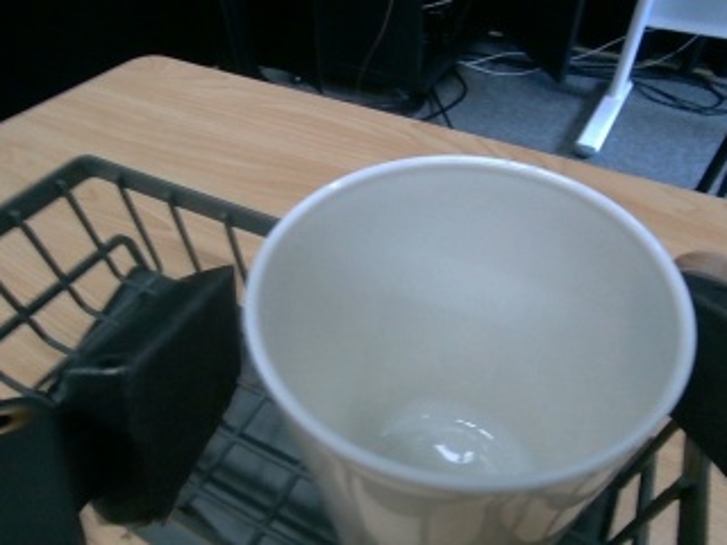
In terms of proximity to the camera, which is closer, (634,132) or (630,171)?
(630,171)

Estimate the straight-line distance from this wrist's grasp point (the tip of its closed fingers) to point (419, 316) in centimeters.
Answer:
1.4

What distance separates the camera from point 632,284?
82mm

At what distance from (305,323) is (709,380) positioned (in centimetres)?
7.2

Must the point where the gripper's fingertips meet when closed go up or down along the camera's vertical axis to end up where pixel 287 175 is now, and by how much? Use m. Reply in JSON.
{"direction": "up", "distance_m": 0.079}

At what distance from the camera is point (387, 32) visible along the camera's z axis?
133.9cm

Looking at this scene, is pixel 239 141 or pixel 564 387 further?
pixel 239 141

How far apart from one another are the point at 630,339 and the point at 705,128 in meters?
1.727

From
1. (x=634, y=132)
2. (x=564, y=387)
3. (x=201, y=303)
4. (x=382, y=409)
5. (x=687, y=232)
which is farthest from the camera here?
(x=634, y=132)

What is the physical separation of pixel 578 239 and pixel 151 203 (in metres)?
0.317

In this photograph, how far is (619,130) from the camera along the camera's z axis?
56.73 inches

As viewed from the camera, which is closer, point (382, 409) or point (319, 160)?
point (382, 409)

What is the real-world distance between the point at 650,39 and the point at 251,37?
1.370 m

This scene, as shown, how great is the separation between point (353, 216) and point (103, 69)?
1360 millimetres

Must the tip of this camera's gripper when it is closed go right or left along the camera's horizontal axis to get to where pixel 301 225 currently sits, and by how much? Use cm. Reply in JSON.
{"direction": "left", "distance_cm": 2.7}

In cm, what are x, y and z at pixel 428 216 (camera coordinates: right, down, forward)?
(1.5, -1.3, 11.2)

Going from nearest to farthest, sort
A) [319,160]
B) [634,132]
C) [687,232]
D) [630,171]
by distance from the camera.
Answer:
1. [687,232]
2. [319,160]
3. [630,171]
4. [634,132]

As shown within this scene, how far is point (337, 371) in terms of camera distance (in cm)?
10.6

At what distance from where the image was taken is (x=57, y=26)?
1.094m

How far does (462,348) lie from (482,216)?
0.038m

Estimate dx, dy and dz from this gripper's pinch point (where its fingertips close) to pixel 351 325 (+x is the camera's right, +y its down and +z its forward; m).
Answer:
(-0.018, 0.004, 0.005)

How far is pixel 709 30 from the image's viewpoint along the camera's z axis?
1.315 m

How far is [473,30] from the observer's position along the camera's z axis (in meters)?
1.814

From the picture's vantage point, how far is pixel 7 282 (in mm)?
302

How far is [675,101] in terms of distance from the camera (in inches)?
60.85

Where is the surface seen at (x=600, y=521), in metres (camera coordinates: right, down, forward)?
(0.080, 0.084, 0.161)

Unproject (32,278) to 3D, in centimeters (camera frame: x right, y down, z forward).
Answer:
(-19.7, 0.3, 30.4)
